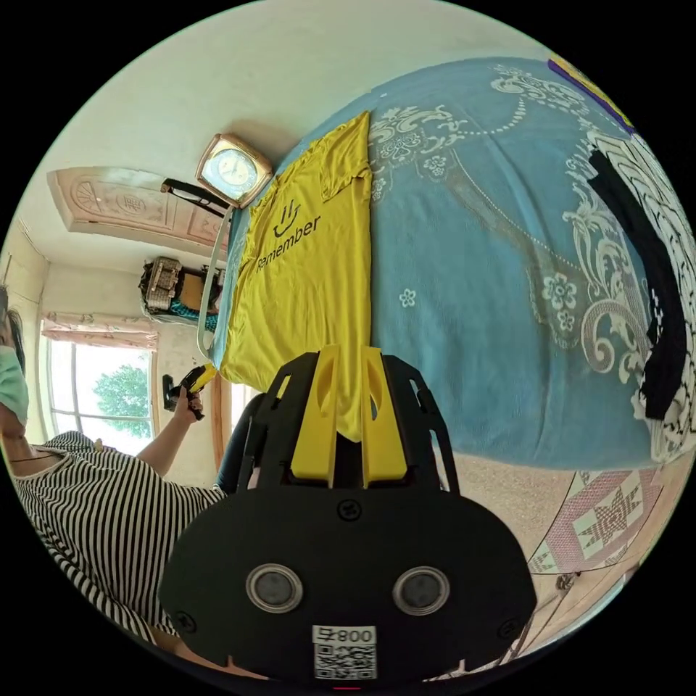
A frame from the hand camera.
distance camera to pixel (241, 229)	78.8 cm
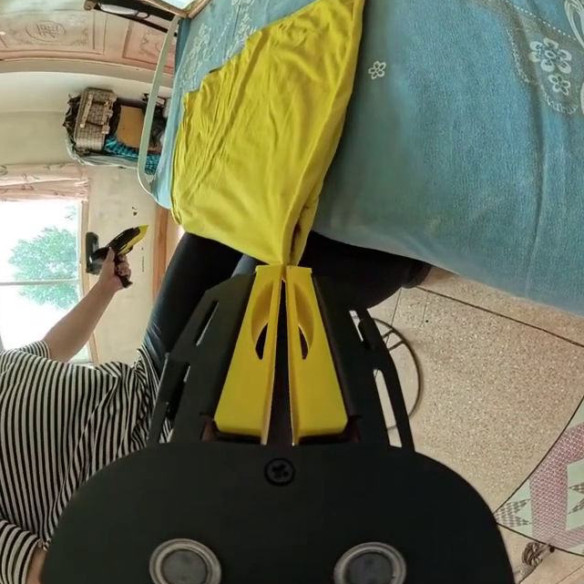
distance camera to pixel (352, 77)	19.9 cm
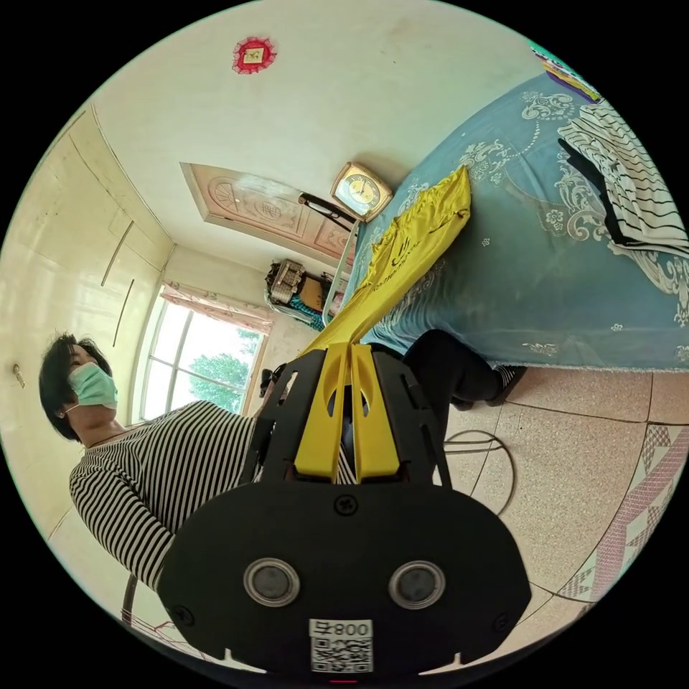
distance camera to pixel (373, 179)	89.2 cm
